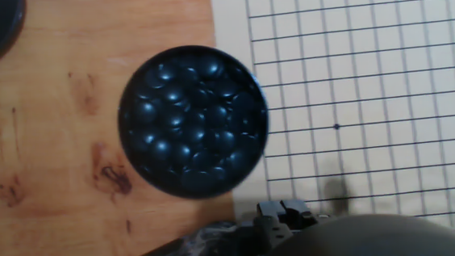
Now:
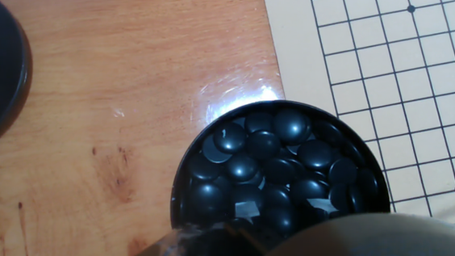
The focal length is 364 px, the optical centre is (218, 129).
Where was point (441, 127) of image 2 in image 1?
[329, 79]
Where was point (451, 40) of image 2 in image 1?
[347, 13]
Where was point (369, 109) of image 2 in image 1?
[278, 62]
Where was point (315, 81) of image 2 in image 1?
[240, 37]
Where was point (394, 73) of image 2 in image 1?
[300, 35]
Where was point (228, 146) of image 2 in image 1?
[164, 77]
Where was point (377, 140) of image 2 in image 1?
[280, 85]
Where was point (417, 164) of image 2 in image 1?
[308, 105]
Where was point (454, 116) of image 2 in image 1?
[340, 72]
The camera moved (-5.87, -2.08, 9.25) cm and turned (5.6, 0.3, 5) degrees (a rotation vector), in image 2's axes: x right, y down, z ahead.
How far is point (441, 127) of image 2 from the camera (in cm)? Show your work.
Same point in image 1: (329, 79)
Lens distortion: small
Corrected for the turn = (329, 79) rotated by (-5.6, -0.3, -5) degrees = (323, 106)
Disparity in x = 323 - 441 = -118 px
Pixels from centre = 323 - 218 = 105 px
Depth = (focal length * move right - pixels from centre * move ahead) / disparity = (364 * (-5.87) - 105 * 9.25) / (-118) = (-2136.68 - 971.25) / (-118) = -3107.93 / (-118) = 26.3 cm
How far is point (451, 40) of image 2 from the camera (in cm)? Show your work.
Same point in image 1: (347, 13)
Lens distortion: small
Corrected for the turn = (347, 13) rotated by (-5.6, -0.3, -5) degrees = (333, 41)
Disparity in x = 333 - 451 = -118 px
Pixels from centre = 333 - 218 = 115 px
Depth = (focal length * move right - pixels from centre * move ahead) / disparity = (364 * (-5.87) - 115 * 9.25) / (-118) = (-2136.68 - 1063.75) / (-118) = -3200.43 / (-118) = 27.1 cm
